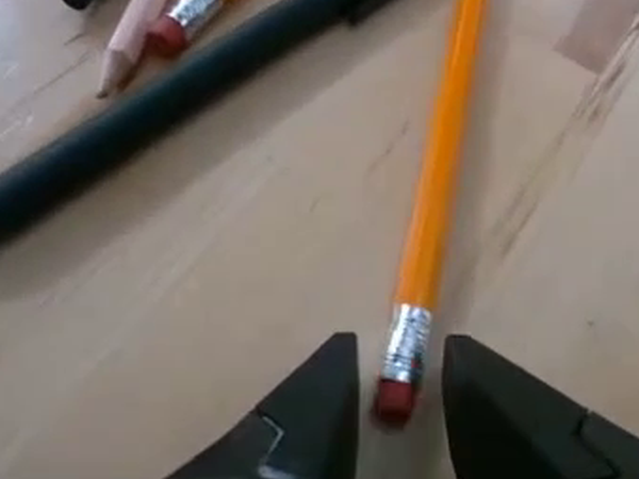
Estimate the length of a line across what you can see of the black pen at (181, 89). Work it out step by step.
Real size ~ 1.0 cm
Opposite edges: (171, 71), (196, 112)
Size in the image = sqrt((196 - 171)**2 + (112 - 71)**2) = 48 px
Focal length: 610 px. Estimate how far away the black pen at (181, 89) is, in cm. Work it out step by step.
Distance = focal length * real size / size in the image = 610 * 1.0 / 48 = 12.7 cm
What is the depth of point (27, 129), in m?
0.129
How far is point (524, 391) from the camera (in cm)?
8.1
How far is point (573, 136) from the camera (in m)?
0.146
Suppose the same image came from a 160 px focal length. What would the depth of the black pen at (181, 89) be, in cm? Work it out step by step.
Distance = focal length * real size / size in the image = 160 * 1.0 / 48 = 3.3 cm
